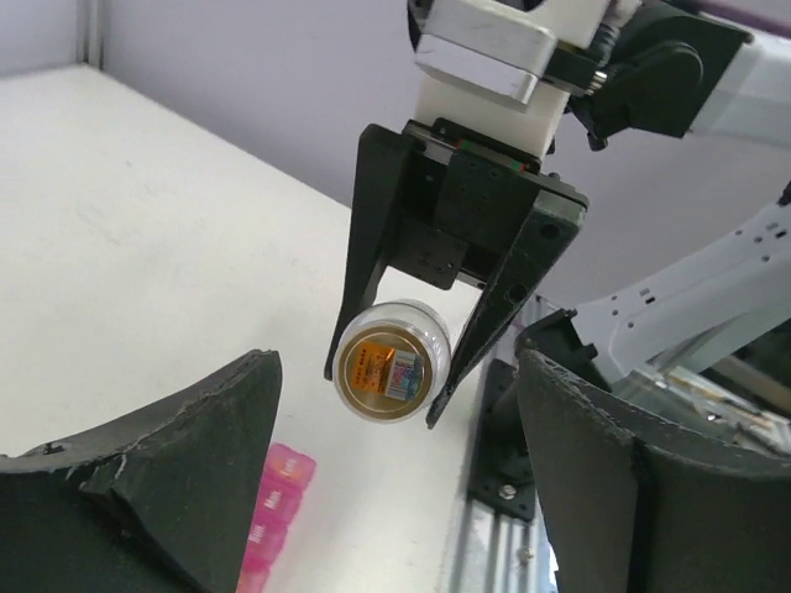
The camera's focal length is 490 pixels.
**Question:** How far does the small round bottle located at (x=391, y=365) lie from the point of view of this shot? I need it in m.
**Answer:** 0.185 m

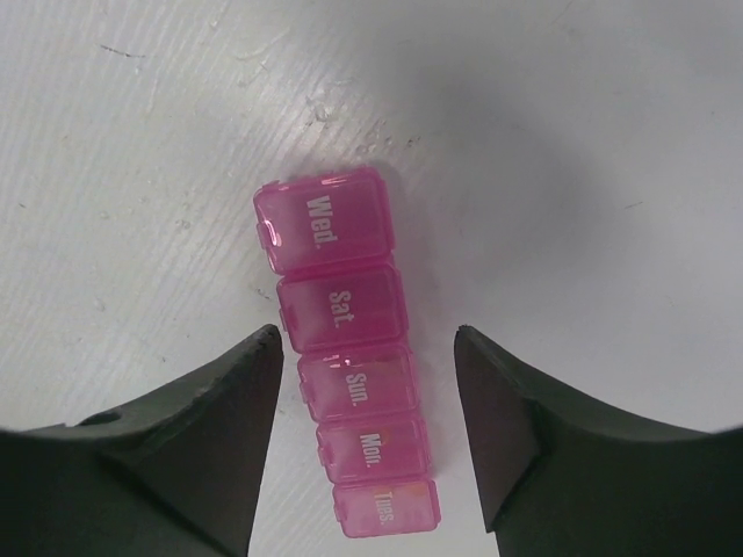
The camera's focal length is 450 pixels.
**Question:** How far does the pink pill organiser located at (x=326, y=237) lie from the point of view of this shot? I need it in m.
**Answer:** 0.136 m

